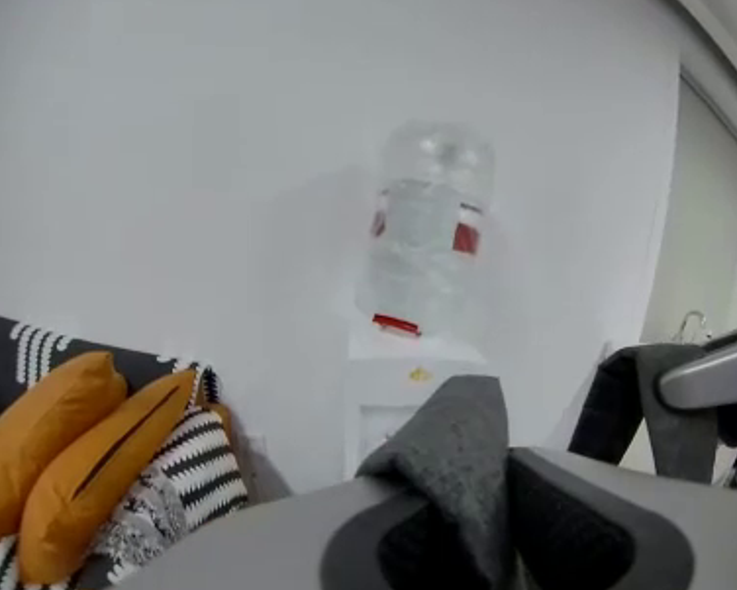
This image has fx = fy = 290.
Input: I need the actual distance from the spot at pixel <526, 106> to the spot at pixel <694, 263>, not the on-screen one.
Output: 1.520 m
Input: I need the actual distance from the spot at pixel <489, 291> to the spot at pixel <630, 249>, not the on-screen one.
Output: 0.697 m
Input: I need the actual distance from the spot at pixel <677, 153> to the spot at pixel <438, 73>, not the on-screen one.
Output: 1.429 m
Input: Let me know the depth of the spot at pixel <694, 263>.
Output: 1.051 m
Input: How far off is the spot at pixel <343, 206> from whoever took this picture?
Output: 0.824 m
